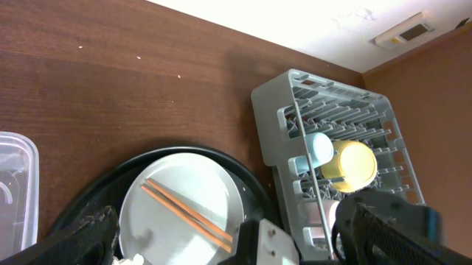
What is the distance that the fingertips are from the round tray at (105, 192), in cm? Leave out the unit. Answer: 26.4
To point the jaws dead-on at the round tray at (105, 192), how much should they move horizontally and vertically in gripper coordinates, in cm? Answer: 16.4 to the left, then 12.7 down
